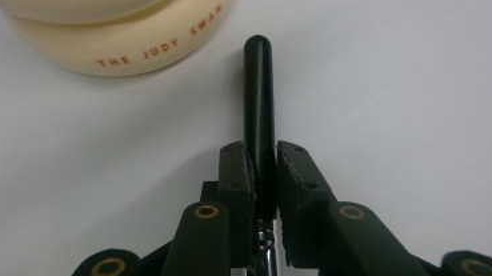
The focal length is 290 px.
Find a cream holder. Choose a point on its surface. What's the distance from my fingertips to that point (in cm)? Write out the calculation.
Where the fingertips would meet: pixel (260, 167), depth ≈ 11.4 cm
Cream holder: pixel (127, 46), depth ≈ 10.5 cm
Forward = object depth - fingertip depth = 10.5 - 11.4 = -0.9 cm
Right of the fingertips ≈ -4.9 cm
Down from the fingertips ≈ -4.5 cm
Distance = √(forward² + right² + down²) = √((-0.9)² + (-4.9)² + (-4.5)²) = 6.7 cm
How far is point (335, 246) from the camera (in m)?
0.064
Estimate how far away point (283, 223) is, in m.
0.082
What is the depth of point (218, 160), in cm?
11.9
